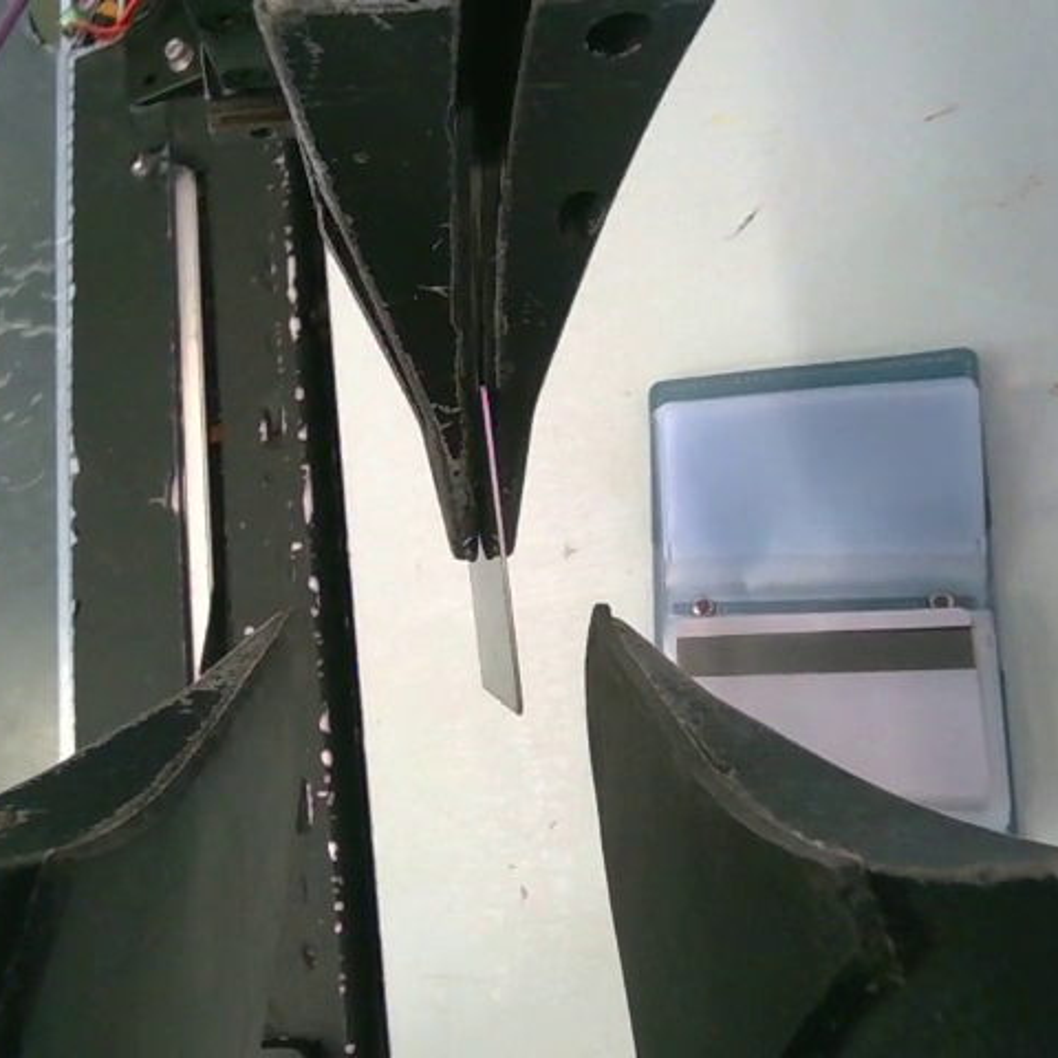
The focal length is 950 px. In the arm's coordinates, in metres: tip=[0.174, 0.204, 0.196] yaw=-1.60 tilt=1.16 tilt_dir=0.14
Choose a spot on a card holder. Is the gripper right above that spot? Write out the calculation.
Card holder: pixel (827, 622)
Spot straight below the gripper: (645, 700)
Gap right in the picture ≈ 0.059 m
Gap up in the picture ≈ 0.022 m
Picture right, in the arm's axes = (cos(yaw), sin(yaw)) = (cos(-1.60), sin(-1.60)) = (-0.029, -1.000)
Picture up, in the arm's axes = (-sin(yaw), cos(yaw)) = (1.000, -0.029)
Move = gap right × picture right + gap up × picture up = 0.059 × (-0.029, -1.000) + 0.022 × (1.000, -0.029) = (0.020, -0.060) m
New position = tip + move = (0.174, 0.204) + (0.020, -0.060) = (0.194, 0.144) m
Distance to move = √(0.020² + (-0.060)²) = 0.063 m
Lined up (within 0.02 m)? 0.063 ≥ 0.02, so no
